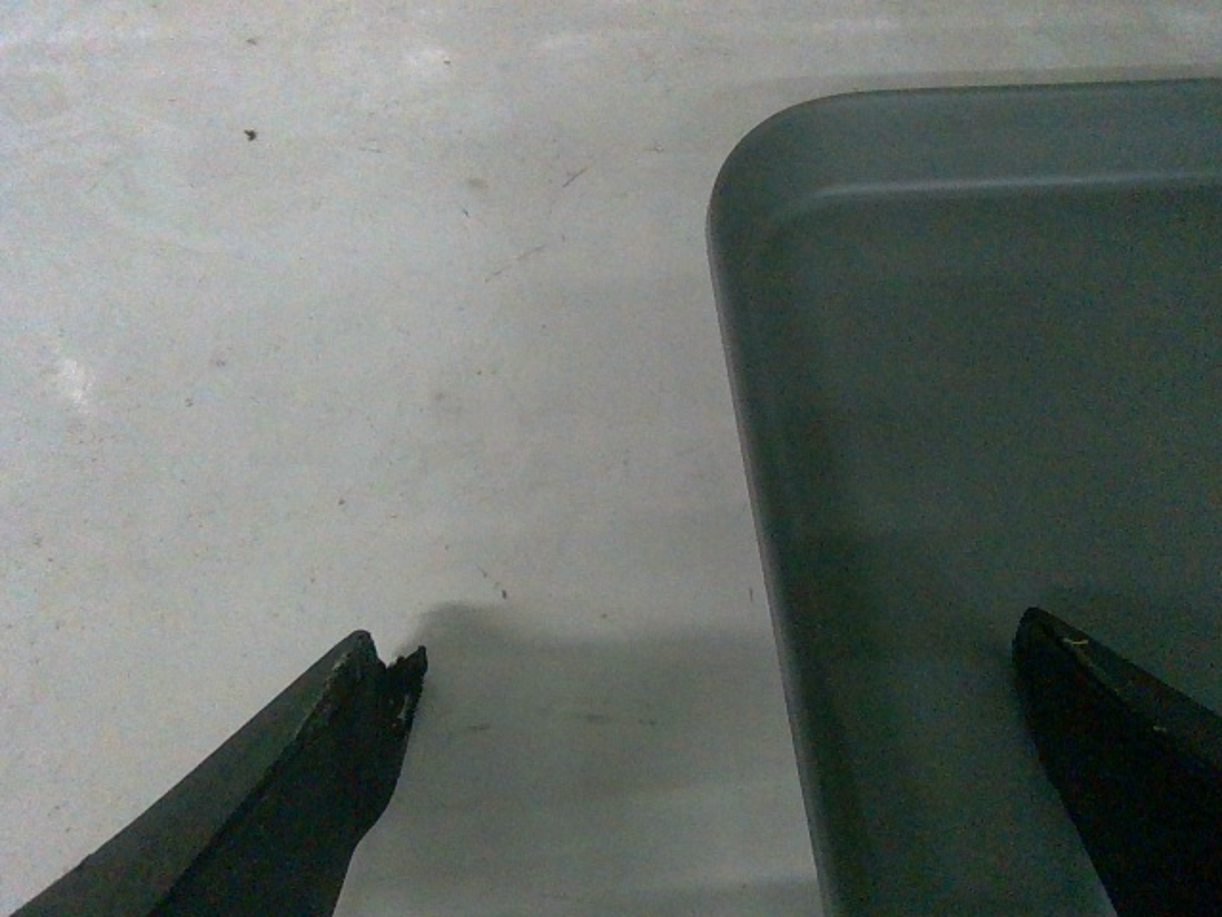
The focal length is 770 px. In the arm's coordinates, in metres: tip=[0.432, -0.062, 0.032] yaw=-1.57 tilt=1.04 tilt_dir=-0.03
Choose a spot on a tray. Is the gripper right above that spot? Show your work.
Tray: pixel (969, 277)
Going straight down, the gripper lands at: (686, 656)
Error right in the picture: about 0.057 m
Error up in the picture: about 0.069 m
Picture right, in the arm's axes = (cos(yaw), sin(yaw)) = (cos(-1.57), sin(-1.57)) = (0.001, -1.000)
Picture up, in the arm's axes = (-sin(yaw), cos(yaw)) = (1.000, 0.001)
Move = error right * picture right + error up * picture up = 0.057 * (0.001, -1.000) + 0.069 * (1.000, 0.001) = (0.069, -0.057) m
Target = tip + move = (0.432, -0.062) + (0.069, -0.057) = (0.501, -0.119) m
Length of the move = sqrt(0.069^2 + (-0.057)^2) = 0.089 m
Lined up (within 0.02 m)? 0.089 >= 0.02, so no
